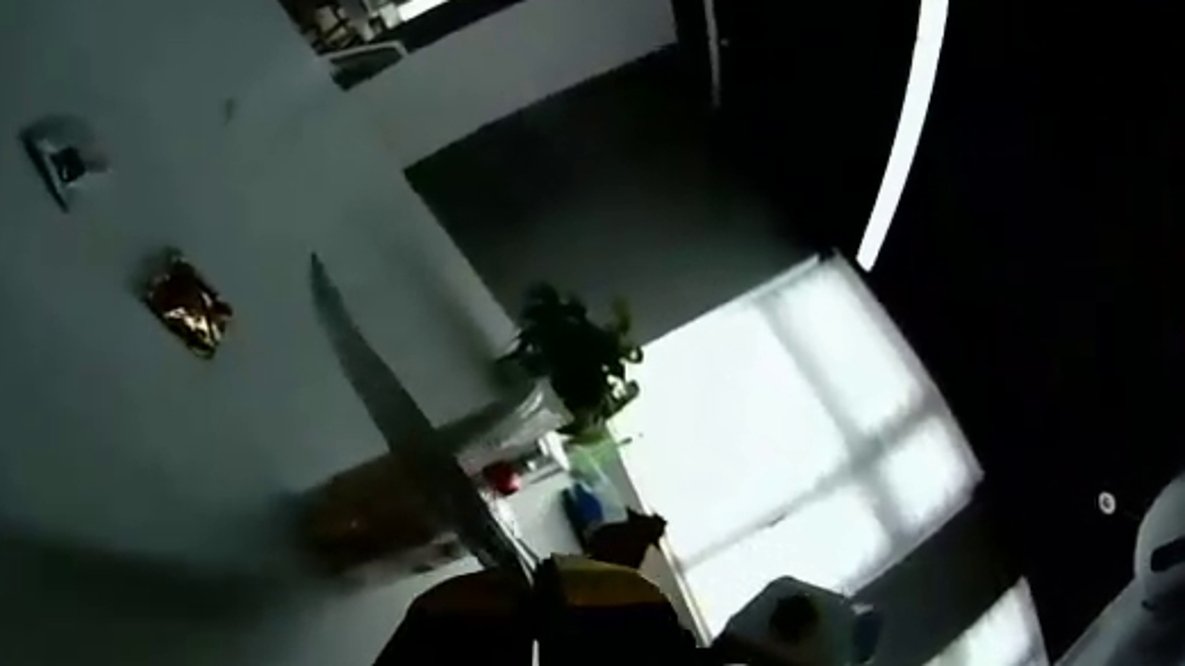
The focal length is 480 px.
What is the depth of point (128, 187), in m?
0.233
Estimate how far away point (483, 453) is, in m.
0.286
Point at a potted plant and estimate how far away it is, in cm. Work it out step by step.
Location: (583, 355)
Edge pixels: (513, 352), (627, 376)
Span in pixels = √((627 - 513)² + (376 - 352)²) = 116 px
Real span ≈ 27.5 cm
Distance from the camera = focal length × real span / span in pixels = 480 × 27.5 / 116 = 113.8 cm
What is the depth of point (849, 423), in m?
2.165
